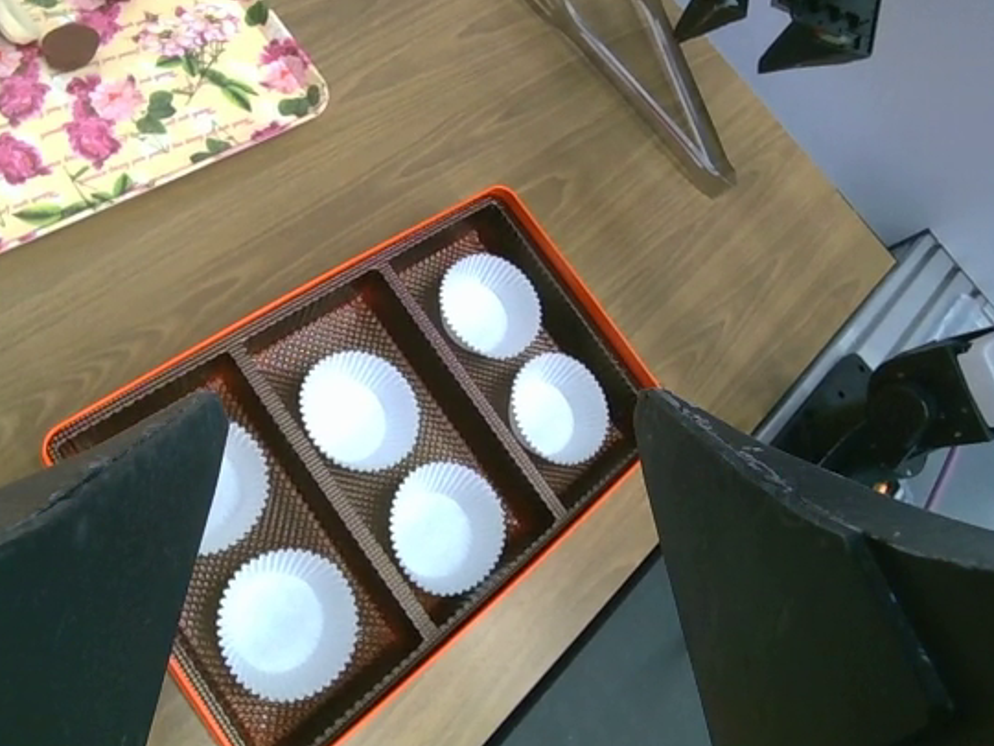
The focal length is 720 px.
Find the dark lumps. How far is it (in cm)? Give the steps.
Location: (69, 45)
Edges: (42, 56), (98, 37)
Apparent span = sqrt((98 - 42)^2 + (56 - 37)^2) = 59 px
True span: about 3.6 cm
Distance = focal length * true span / apparent span = 720 * 3.6 / 59 = 43.9 cm
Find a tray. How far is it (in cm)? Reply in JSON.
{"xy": [190, 96], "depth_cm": 48.2}
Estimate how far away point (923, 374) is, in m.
0.449
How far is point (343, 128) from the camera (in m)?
0.520
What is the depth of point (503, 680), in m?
0.419
